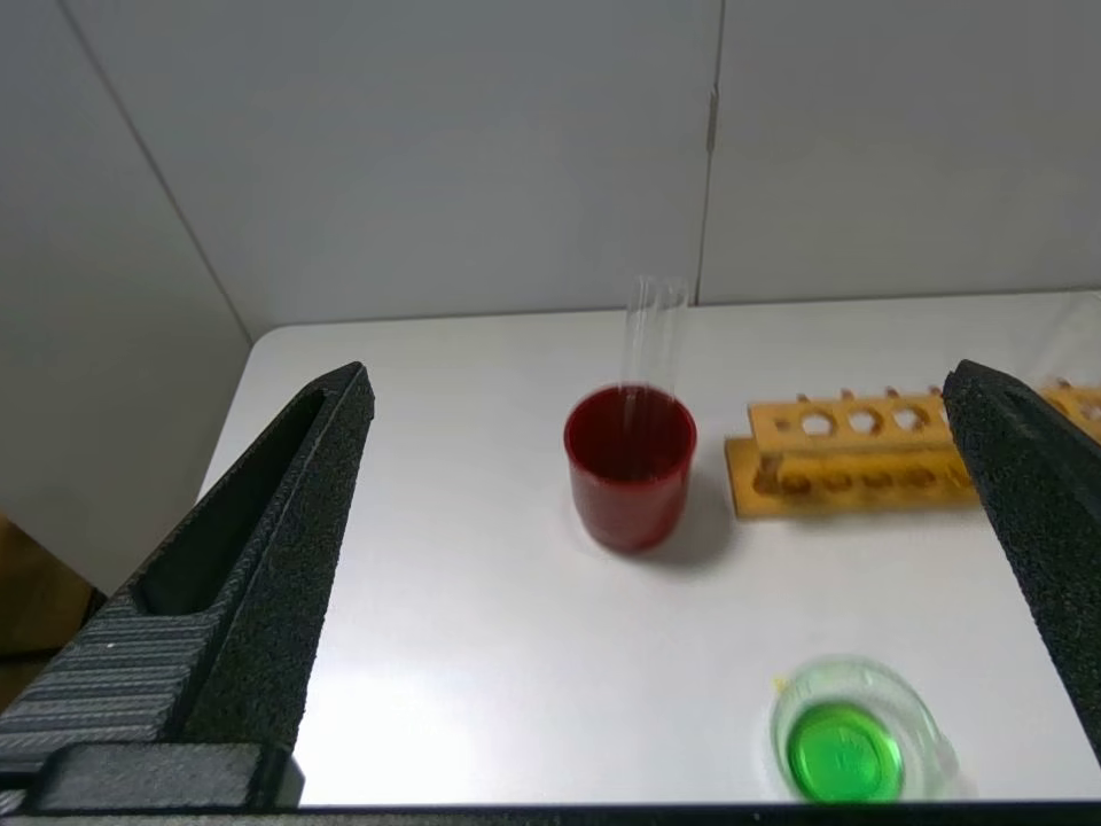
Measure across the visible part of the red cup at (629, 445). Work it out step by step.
True size: about 11.0 cm
Endpoints: (629, 386), (629, 552)
Size in the image = 552 - 386 = 166 px
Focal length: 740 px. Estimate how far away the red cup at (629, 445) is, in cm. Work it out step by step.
Distance = focal length * true size / size in the image = 740 * 11.0 / 166 = 49.0 cm
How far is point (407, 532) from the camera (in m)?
0.531
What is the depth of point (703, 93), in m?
0.513
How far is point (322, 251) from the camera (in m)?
0.609
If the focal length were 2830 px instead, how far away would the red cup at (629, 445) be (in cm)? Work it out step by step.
Distance = focal length * true size / size in the image = 2830 * 11.0 / 166 = 187.5 cm
